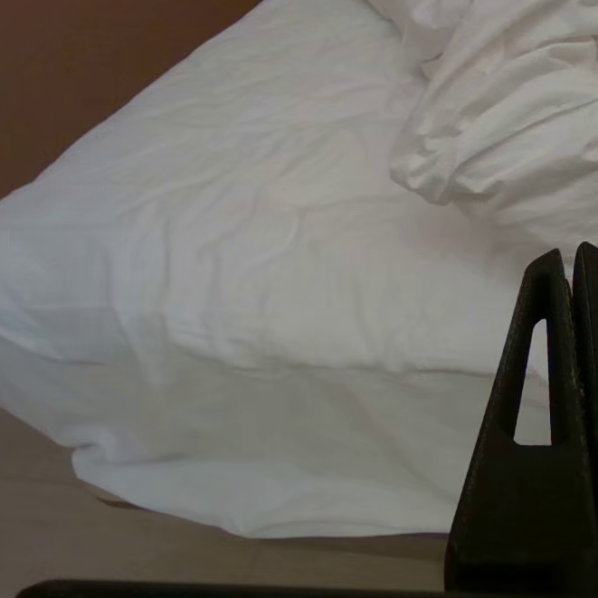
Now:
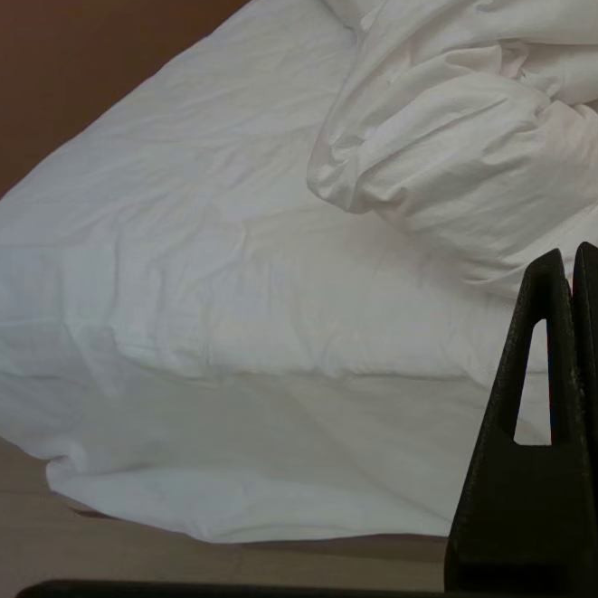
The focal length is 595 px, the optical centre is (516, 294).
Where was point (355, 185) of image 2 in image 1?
[449, 176]
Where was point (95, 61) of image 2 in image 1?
[107, 43]
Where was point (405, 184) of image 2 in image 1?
[502, 177]
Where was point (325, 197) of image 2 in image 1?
[413, 188]
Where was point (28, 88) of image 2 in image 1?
[40, 67]
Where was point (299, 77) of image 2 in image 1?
[338, 66]
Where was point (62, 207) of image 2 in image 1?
[105, 189]
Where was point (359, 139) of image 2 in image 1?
[455, 130]
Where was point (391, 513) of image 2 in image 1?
[436, 512]
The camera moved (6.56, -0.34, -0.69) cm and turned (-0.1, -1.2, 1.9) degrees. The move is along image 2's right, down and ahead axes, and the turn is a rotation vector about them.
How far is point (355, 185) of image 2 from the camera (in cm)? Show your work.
Match in image 1: (449, 176)
Lens distortion: small
With the camera's turn undone = (449, 176) rotated by (0.1, 1.2, -1.9) degrees = (458, 177)
Shift in x = 458 - 355 = 103 px
Pixels from centre = 458 - 516 = -58 px
Depth = (focal length × move right - pixels from centre × move ahead) / shift = (595 × 6.56 - (-58) × (-0.69)) / 103 = (3903.2 - 40.02) / 103 = 3863.18 / 103 = 37.5 cm
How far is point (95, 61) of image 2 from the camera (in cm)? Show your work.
Match in image 1: (107, 43)
Lens distortion: small
With the camera's turn undone = (107, 43) rotated by (0.1, 1.2, -1.9) degrees = (117, 59)
Shift in x = 117 - 95 = 22 px
Pixels from centre = 117 - 516 = -399 px
Depth = (focal length × move right - pixels from centre × move ahead) / shift = (595 × 6.56 - (-399) × (-0.69)) / 22 = (3903.2 - 275.31) / 22 = 3627.89 / 22 = 164.9 cm
